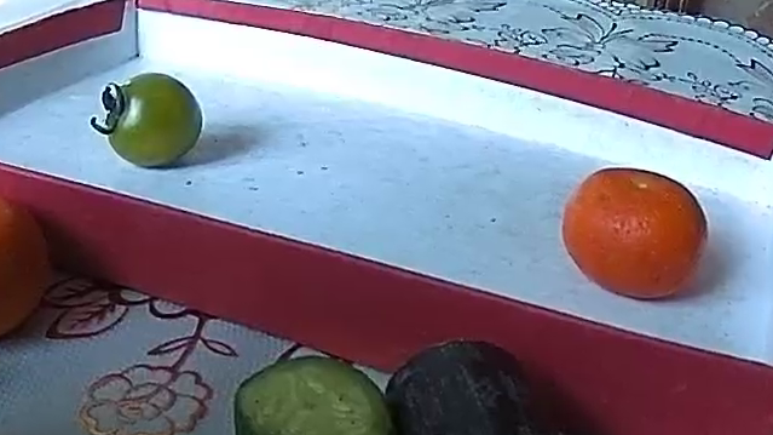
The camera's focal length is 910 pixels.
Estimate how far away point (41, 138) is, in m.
0.334
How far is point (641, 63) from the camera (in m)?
0.492
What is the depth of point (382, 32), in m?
0.376
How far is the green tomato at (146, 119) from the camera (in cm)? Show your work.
True size ≈ 3.4 cm
Endpoints: (116, 151), (183, 83)
Apparent size = sqrt((183 - 116)^2 + (151 - 83)^2) = 95 px
Distance from the camera = focal length * true size / apparent size = 910 * 3.4 / 95 = 32.6 cm
